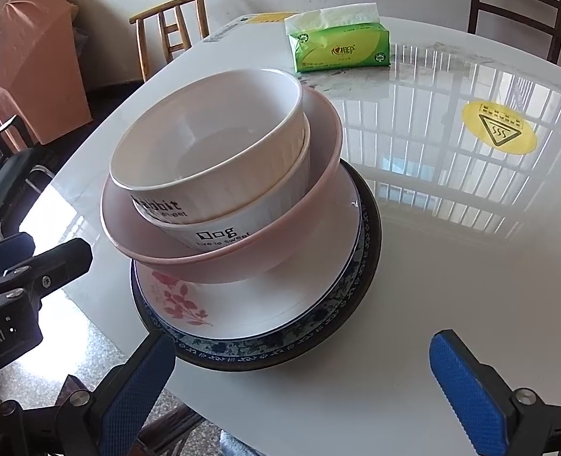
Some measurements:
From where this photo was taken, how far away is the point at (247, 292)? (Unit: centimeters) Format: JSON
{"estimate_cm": 21.3}
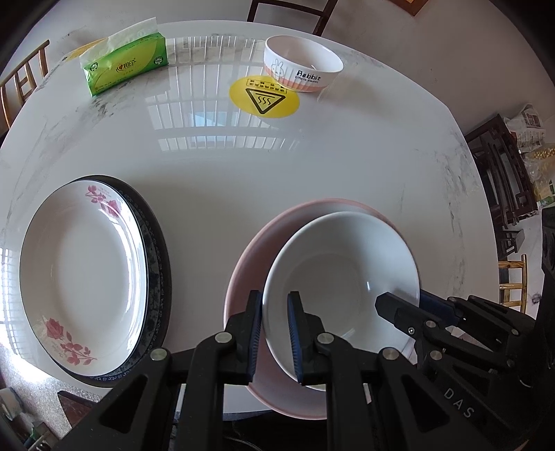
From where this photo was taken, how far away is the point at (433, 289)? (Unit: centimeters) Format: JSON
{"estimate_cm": 24.8}
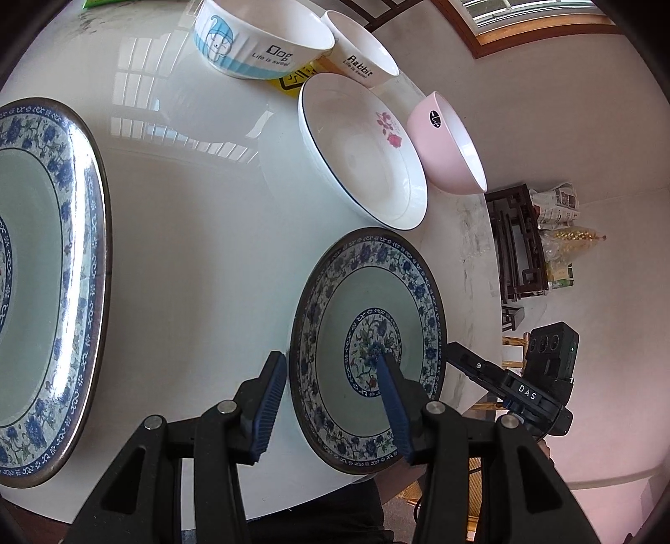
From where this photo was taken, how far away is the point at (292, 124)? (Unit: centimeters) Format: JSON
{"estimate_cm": 17.8}
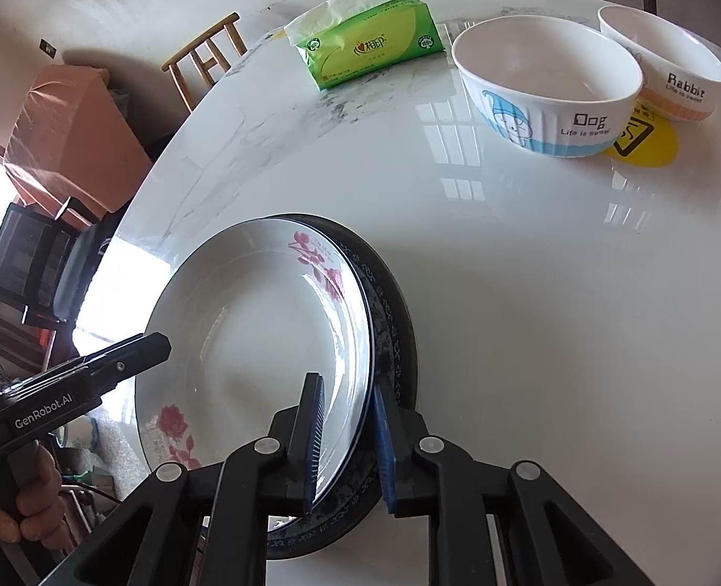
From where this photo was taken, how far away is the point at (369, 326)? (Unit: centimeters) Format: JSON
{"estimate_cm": 12.1}
